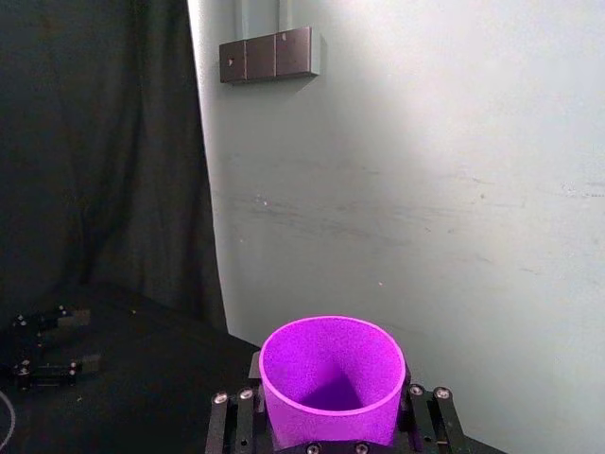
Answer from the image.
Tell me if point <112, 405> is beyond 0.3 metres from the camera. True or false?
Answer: true
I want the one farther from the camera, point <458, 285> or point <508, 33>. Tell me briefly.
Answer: Looks like point <458, 285>.
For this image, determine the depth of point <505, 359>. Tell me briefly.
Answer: 0.671 metres, roughly.
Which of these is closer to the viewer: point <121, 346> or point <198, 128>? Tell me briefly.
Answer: Point <121, 346>, by the look of it.
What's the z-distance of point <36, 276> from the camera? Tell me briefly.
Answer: Looks like 0.784 metres.
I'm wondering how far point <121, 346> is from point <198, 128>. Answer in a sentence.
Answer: My estimate is 0.532 metres.
